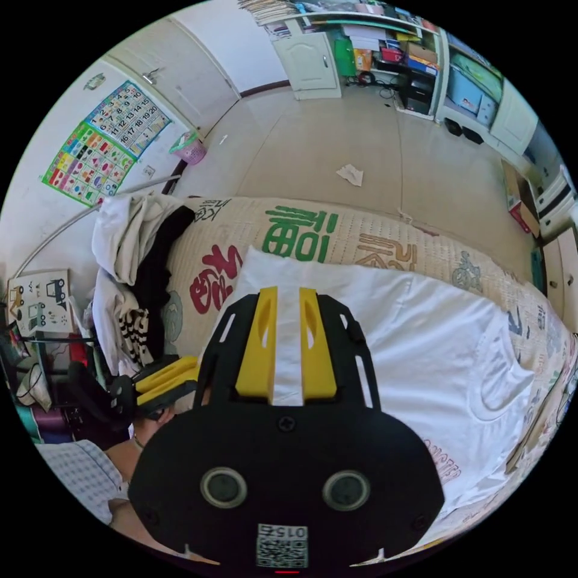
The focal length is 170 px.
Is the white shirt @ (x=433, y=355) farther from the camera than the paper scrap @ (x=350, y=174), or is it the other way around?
The paper scrap

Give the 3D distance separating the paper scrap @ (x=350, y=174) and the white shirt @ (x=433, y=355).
82 centimetres

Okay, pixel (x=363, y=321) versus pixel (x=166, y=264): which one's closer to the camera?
Pixel (x=363, y=321)

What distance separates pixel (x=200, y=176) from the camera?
102 centimetres

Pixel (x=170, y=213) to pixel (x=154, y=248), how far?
7 centimetres

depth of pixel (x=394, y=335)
16 centimetres

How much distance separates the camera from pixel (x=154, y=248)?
24 centimetres

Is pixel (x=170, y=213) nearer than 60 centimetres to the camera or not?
Yes

